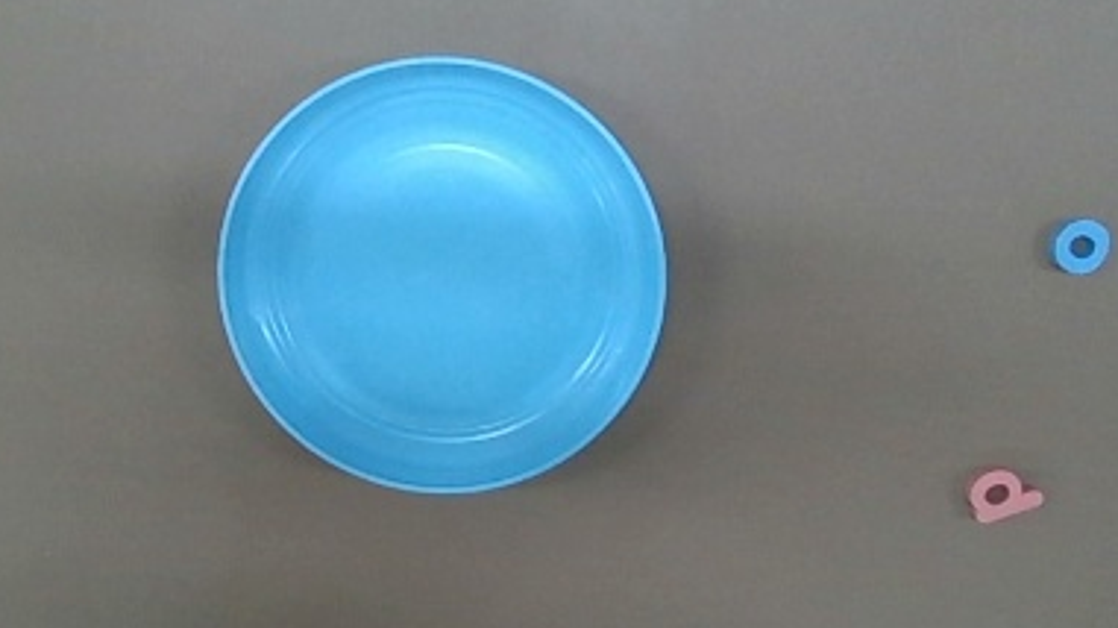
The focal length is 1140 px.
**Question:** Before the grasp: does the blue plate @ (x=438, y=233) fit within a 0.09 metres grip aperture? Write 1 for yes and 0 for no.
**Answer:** 0

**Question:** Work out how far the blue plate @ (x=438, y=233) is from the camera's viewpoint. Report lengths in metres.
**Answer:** 0.517

